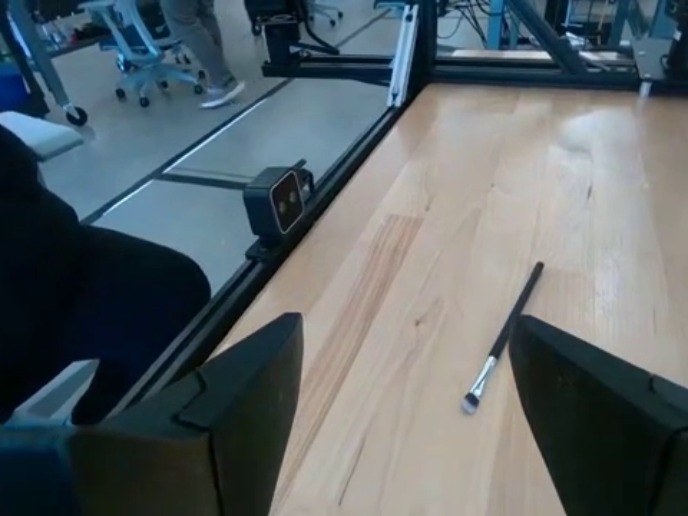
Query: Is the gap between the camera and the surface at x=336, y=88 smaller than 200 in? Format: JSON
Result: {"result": true}
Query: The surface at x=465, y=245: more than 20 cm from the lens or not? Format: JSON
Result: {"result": true}
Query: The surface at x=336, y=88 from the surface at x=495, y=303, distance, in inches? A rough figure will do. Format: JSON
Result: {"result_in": 129}
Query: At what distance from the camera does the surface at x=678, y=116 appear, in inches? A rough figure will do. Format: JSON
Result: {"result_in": 21}
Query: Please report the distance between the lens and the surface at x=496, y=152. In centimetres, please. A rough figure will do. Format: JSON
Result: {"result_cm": 50}
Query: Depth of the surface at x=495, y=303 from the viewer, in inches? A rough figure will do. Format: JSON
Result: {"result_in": 13}
